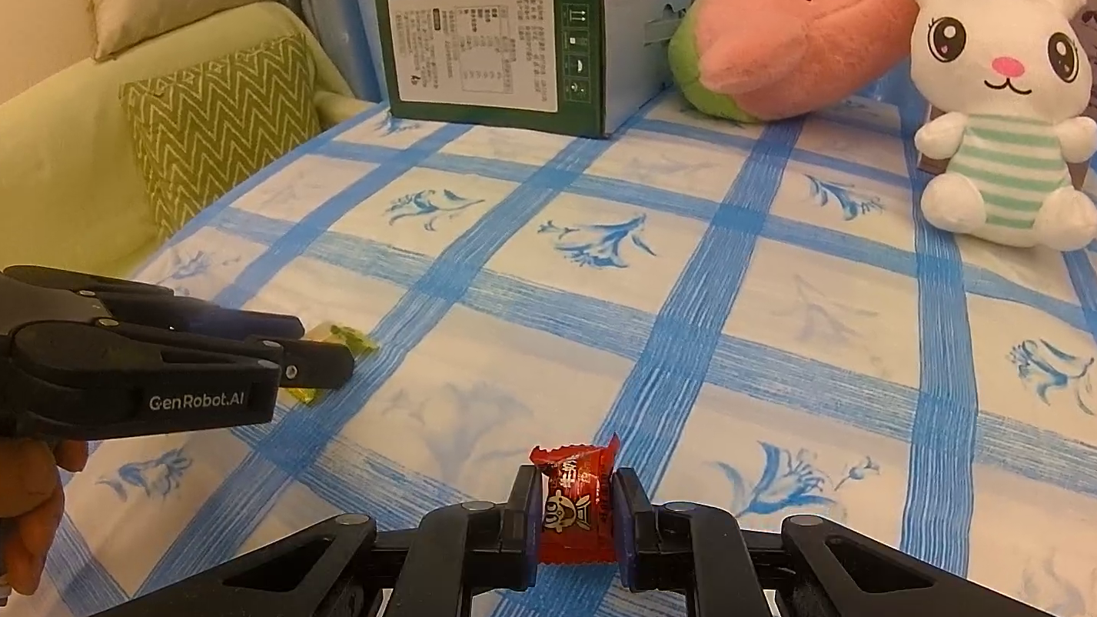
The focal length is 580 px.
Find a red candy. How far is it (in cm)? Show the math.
Position in the image: (575, 508)
Endpoints: (574, 444), (578, 564)
Apparent size = sqrt((578 - 574)**2 + (564 - 444)**2) = 120 px
Actual size ~ 3.0 cm
Distance from the camera = focal length * actual size / apparent size = 580 * 3.0 / 120 = 14.5 cm
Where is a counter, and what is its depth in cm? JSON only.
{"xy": [808, 304], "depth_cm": 25.1}
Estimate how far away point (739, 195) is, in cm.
32.5
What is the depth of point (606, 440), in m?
0.20
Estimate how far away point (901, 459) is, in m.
0.19
